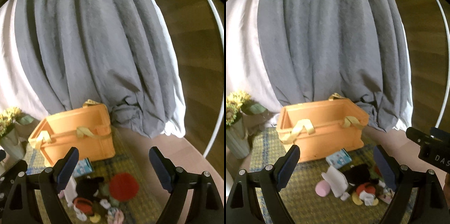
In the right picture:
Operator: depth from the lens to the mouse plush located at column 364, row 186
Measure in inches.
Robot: 7.3 in
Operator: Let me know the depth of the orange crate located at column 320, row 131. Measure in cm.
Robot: 30.1 cm
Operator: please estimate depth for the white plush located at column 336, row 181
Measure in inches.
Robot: 9.7 in
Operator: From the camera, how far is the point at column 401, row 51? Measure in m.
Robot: 0.353 m
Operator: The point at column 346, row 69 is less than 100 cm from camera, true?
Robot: Yes
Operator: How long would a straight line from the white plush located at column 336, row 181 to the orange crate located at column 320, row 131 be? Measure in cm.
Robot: 15.1 cm
